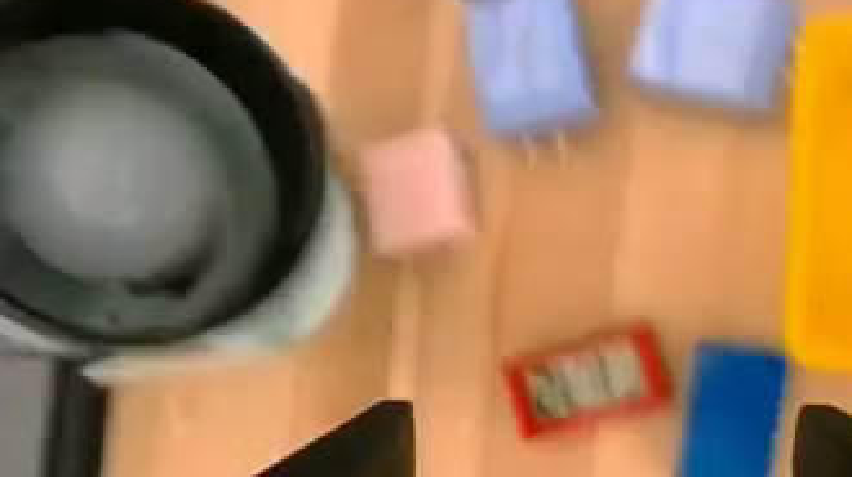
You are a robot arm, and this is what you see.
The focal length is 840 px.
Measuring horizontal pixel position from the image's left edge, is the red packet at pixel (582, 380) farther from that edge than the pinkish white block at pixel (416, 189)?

yes

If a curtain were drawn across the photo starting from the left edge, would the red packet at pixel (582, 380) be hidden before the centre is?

no

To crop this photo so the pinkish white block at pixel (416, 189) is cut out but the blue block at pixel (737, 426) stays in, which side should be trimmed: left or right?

left

